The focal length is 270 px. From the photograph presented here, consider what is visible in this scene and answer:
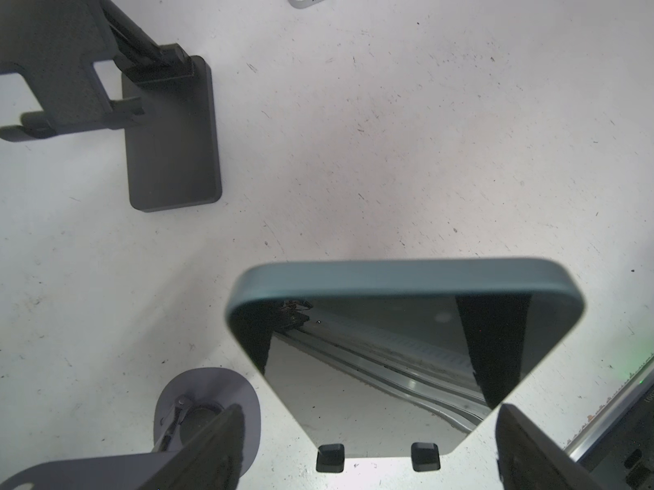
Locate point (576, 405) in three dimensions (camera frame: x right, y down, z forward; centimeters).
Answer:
(19.6, 11.8, 19.1)

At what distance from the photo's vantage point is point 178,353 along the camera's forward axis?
0.237 meters

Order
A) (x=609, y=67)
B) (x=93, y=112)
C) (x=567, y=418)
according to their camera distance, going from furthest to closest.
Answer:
1. (x=609, y=67)
2. (x=567, y=418)
3. (x=93, y=112)

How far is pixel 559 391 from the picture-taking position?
194 millimetres

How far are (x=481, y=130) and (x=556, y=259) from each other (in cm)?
11.8

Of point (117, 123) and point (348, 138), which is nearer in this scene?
point (117, 123)

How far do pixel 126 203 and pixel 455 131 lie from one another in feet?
0.942

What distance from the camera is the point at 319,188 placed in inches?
9.28

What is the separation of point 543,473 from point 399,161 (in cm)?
20.7

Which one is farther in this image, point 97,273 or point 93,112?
point 97,273

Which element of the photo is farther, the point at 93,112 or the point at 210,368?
the point at 210,368

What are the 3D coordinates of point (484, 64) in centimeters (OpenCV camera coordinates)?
(13.7, -14.6, 22.9)

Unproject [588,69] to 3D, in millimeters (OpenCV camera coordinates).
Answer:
(225, -142, 218)

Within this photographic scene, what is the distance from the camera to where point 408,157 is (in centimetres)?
22.9

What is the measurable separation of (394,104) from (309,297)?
22.9 cm

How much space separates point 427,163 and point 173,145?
21.6 cm

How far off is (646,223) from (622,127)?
7.9 cm

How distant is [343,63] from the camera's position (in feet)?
0.799

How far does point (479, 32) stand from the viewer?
232 mm

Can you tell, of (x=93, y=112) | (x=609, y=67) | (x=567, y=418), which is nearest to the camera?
(x=93, y=112)

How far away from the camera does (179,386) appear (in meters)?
0.231

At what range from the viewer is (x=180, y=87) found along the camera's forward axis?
0.252 metres

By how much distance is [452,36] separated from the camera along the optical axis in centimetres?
23.5
